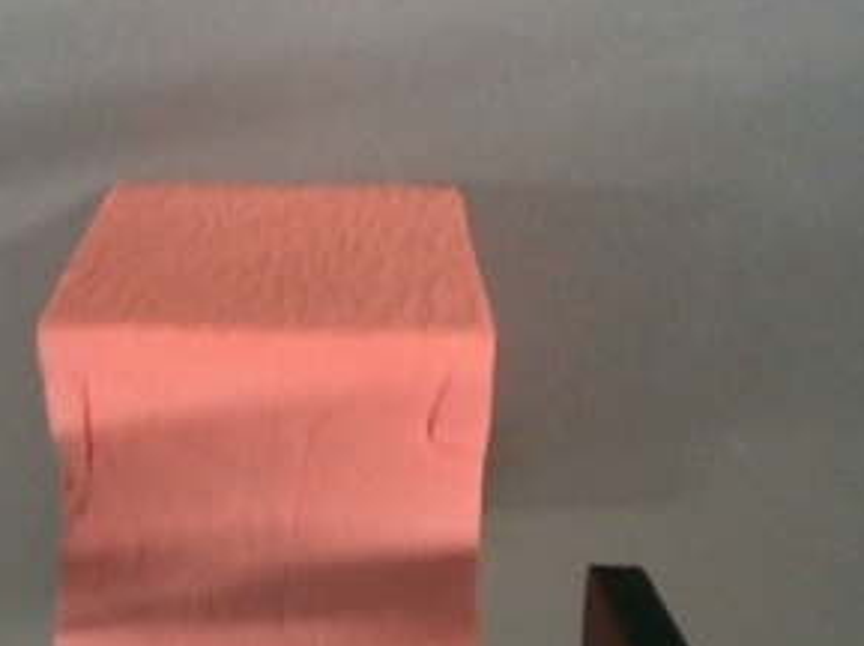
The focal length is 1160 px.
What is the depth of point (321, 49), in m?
0.189
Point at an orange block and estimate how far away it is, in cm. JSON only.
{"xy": [270, 420], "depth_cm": 14.1}
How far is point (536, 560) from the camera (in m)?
0.218
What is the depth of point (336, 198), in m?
0.189
